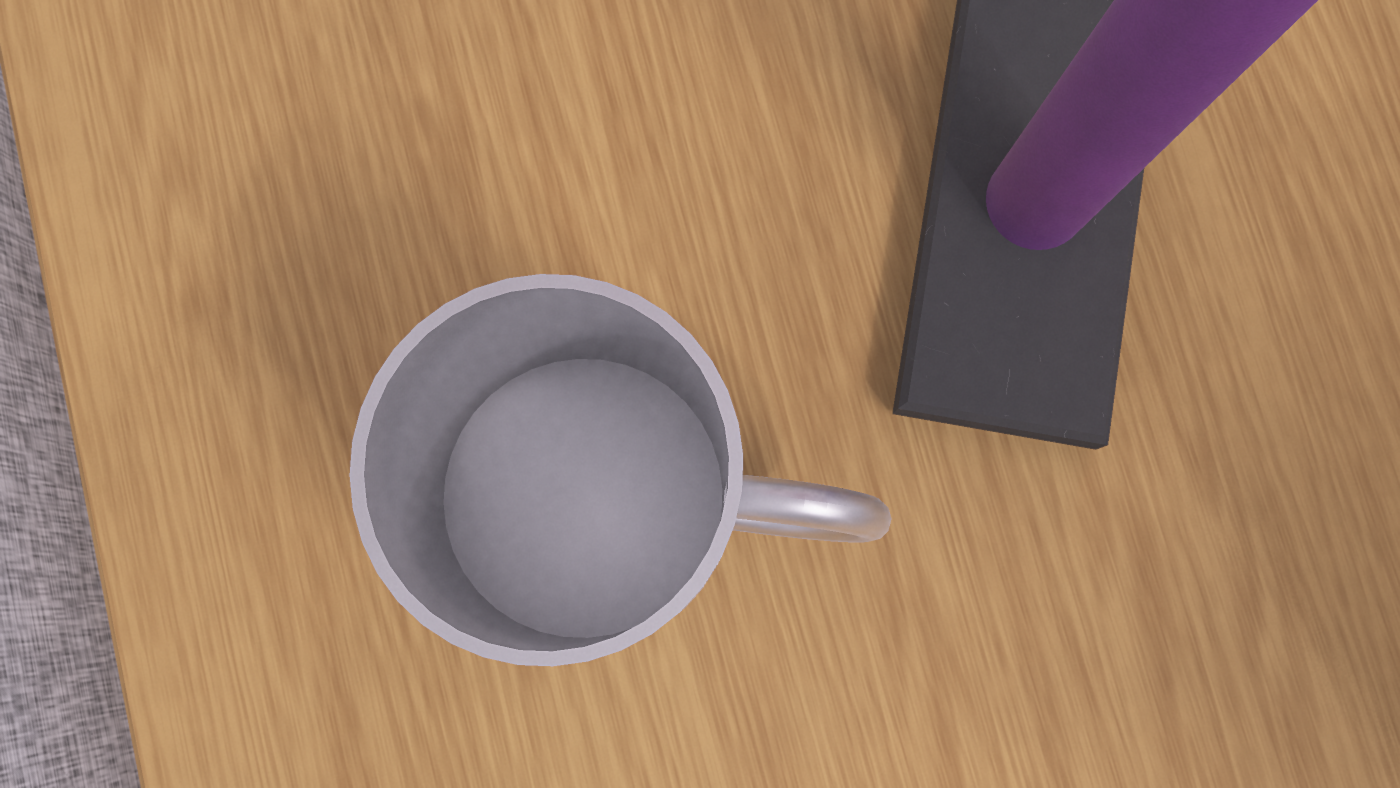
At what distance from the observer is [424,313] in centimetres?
36.9

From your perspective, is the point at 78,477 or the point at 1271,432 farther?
the point at 78,477

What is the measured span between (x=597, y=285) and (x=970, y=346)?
120mm

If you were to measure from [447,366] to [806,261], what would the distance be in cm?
11.5

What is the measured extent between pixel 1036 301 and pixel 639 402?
0.366ft

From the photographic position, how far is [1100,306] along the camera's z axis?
0.354 metres

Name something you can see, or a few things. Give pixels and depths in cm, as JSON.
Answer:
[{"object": "mug", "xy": [562, 472], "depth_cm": 35.8}]

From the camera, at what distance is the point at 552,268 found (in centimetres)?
37.1

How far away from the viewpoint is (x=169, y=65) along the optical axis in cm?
38.0

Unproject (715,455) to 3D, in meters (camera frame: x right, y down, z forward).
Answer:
(0.004, 0.017, 0.359)

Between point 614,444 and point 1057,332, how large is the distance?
0.124 metres

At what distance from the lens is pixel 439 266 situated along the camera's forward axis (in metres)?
0.371

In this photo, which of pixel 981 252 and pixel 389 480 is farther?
pixel 981 252

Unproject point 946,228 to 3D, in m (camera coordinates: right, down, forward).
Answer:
(0.067, -0.045, 0.357)

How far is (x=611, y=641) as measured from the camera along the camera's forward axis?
0.878 ft

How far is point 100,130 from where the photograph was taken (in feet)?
1.238

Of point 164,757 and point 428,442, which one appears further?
point 164,757

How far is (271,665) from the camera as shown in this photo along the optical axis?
0.354 metres
